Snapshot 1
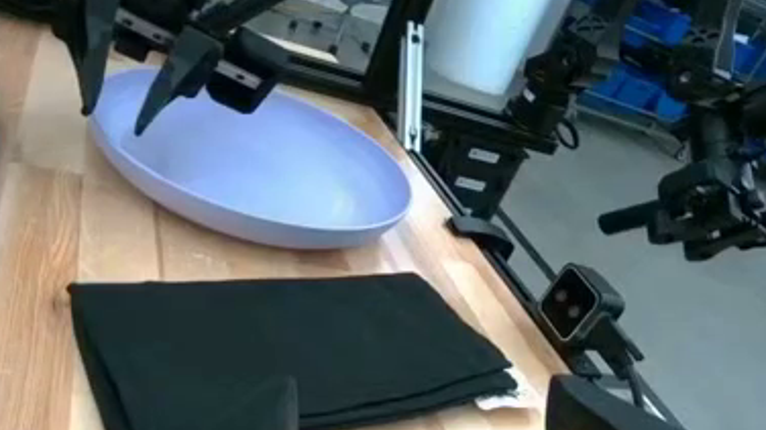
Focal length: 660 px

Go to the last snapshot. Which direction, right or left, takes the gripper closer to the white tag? right
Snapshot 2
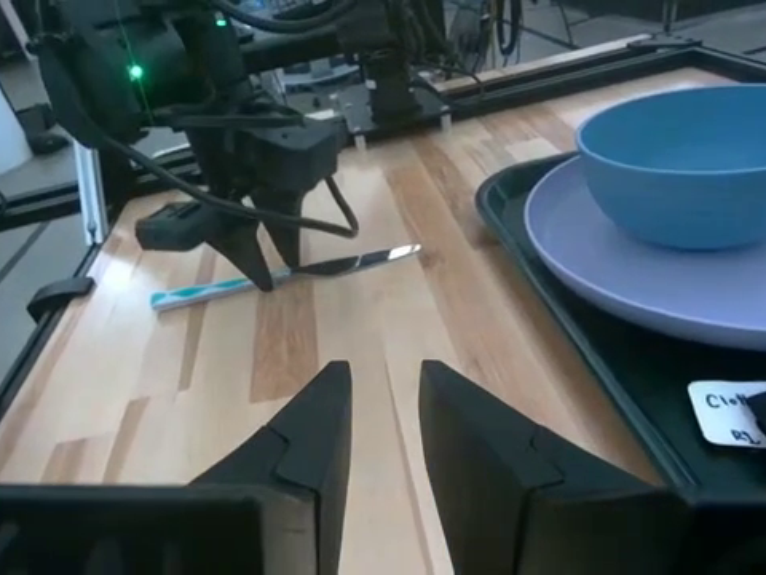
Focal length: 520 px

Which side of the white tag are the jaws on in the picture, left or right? left
